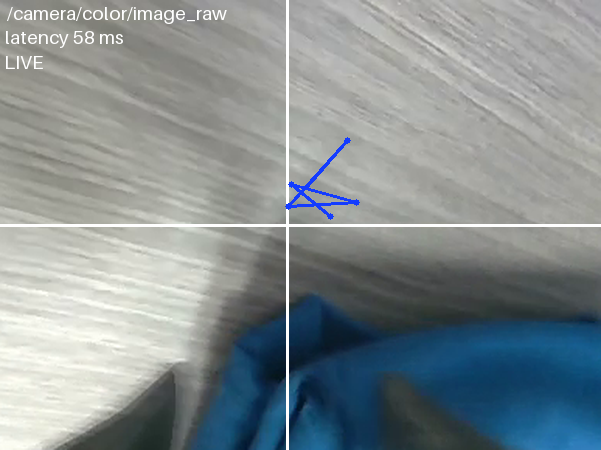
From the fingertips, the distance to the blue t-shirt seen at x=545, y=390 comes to 10.2 cm.
